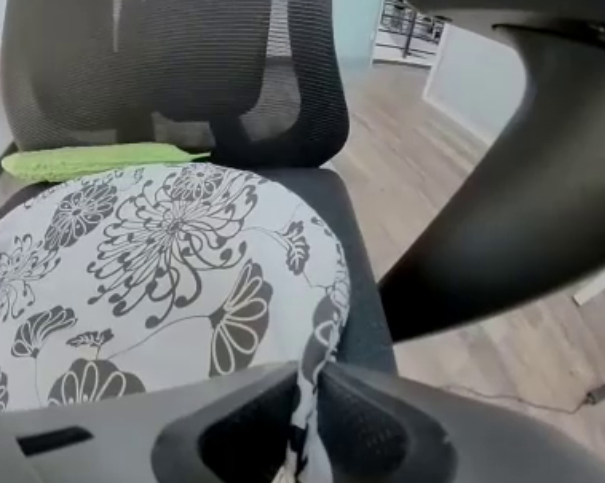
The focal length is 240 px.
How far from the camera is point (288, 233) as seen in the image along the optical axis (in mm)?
158

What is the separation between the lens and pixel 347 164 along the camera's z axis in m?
1.02

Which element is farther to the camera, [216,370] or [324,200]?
[324,200]

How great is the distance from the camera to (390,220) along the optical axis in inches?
32.62

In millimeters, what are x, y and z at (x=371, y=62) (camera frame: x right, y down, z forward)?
(697, -1850, 2110)

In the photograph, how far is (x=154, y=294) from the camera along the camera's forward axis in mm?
143

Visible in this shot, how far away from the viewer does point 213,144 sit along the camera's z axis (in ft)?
0.91

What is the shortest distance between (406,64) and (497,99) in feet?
5.88

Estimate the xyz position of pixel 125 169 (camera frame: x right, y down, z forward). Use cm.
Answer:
(-20.7, -8.4, 24.1)

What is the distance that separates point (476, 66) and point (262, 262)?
76.39 inches

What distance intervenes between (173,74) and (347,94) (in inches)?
65.58

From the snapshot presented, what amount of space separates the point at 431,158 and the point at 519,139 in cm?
125.7

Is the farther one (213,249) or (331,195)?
(331,195)

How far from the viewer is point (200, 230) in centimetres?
17.8

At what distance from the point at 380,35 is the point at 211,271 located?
10.683ft

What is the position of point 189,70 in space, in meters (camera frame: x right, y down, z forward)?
(-0.122, -0.183, 0.214)

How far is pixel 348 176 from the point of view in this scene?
3.181ft

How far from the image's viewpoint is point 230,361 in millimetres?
115

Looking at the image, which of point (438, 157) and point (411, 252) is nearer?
point (411, 252)

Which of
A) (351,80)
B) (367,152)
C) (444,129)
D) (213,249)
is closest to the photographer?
(213,249)

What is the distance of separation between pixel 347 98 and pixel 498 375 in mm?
1729

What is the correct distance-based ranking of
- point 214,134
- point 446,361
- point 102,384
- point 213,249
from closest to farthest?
point 102,384
point 213,249
point 214,134
point 446,361

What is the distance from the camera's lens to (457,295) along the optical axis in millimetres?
102
